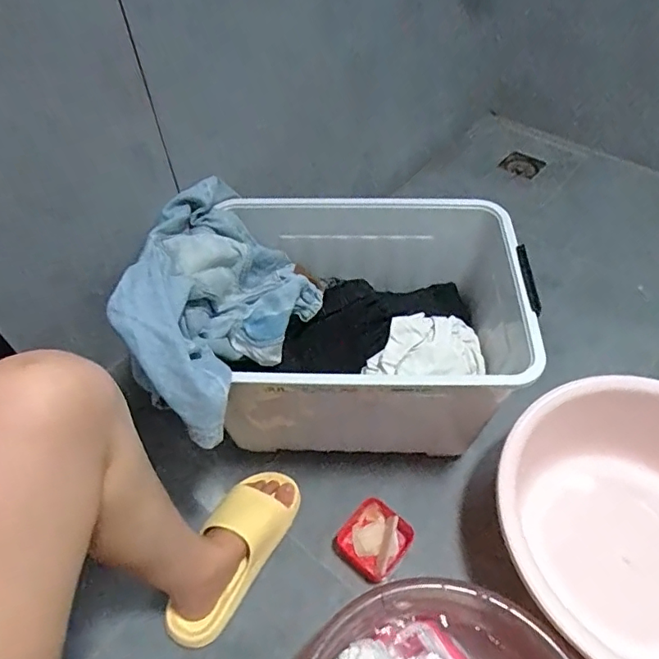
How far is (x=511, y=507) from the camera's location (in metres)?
0.65

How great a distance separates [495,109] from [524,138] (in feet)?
0.38

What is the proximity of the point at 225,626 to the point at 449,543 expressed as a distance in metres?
0.33

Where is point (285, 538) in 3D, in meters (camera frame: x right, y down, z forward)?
(-0.065, 0.311, 0.774)

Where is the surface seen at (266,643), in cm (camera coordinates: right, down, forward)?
(-8.3, 41.5, 68.9)

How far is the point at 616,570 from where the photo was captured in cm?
74.5

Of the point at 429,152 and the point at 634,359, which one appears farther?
the point at 429,152

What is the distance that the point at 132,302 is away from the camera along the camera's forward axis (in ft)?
1.84

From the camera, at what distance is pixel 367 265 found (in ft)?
2.78

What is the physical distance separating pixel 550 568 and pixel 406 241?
1.753 ft

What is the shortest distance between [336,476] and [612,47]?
1146 millimetres

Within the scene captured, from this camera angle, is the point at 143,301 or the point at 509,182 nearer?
the point at 143,301

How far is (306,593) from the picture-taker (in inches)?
28.63

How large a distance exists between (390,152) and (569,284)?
18.92 inches

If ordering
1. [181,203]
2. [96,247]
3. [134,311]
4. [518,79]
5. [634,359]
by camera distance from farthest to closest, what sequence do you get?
[518,79] > [634,359] > [96,247] > [181,203] > [134,311]

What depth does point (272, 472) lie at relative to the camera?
79.8 cm

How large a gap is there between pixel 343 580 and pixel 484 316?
43.0 cm

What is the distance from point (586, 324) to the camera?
1.01 meters

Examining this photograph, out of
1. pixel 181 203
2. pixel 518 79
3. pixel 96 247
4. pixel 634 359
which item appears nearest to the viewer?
pixel 181 203

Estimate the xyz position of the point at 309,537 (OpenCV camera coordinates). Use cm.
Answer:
(-3.0, 31.0, 77.6)

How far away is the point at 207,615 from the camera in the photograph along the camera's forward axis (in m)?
0.68

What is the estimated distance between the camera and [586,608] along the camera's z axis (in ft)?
2.42

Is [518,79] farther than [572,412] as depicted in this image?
Yes
